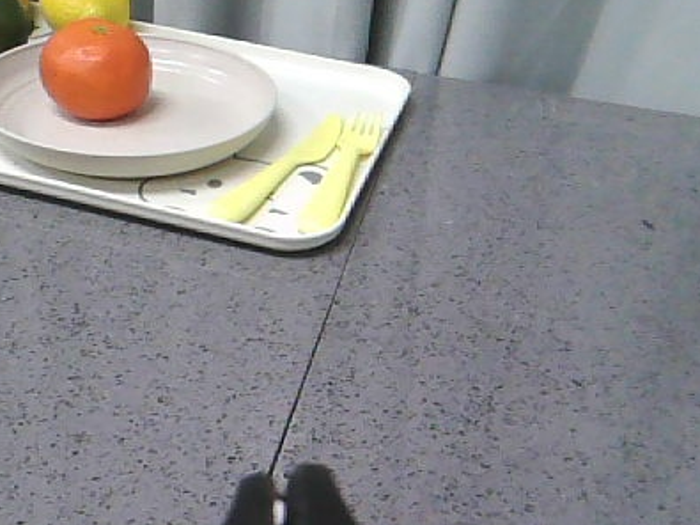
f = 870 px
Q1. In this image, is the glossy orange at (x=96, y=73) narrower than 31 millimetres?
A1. No.

